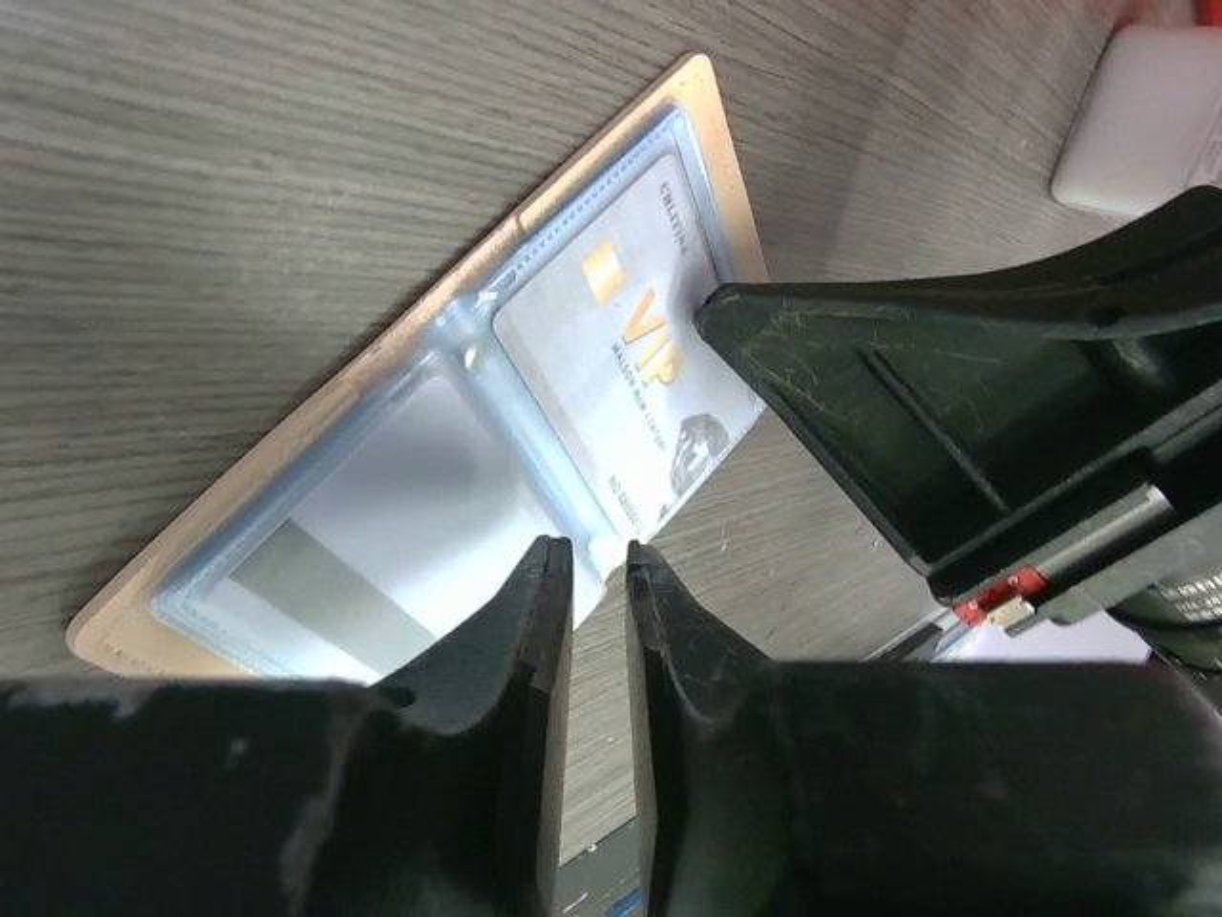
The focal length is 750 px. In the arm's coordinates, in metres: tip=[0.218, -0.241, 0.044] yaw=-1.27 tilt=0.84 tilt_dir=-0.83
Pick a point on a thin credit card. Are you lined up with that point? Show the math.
Thin credit card: pixel (646, 409)
Going straight down, the gripper lands at: (510, 501)
Error right in the picture: about 0.041 m
Error up in the picture: about 0.008 m
Picture right, in the arm's axes = (cos(yaw), sin(yaw)) = (cos(-1.27), sin(-1.27)) = (0.296, -0.955)
Picture up, in the arm's axes = (-sin(yaw), cos(yaw)) = (0.955, 0.296)
Move = error right * picture right + error up * picture up = 0.041 * (0.296, -0.955) + 0.008 * (0.955, 0.296) = (0.020, -0.037) m
Target = tip + move = (0.218, -0.241) + (0.020, -0.037) = (0.238, -0.278) m
Distance to move = sqrt(0.020^2 + (-0.037)^2) = 0.042 m
Lined up (within 0.02 m)? 0.042 >= 0.02, so no
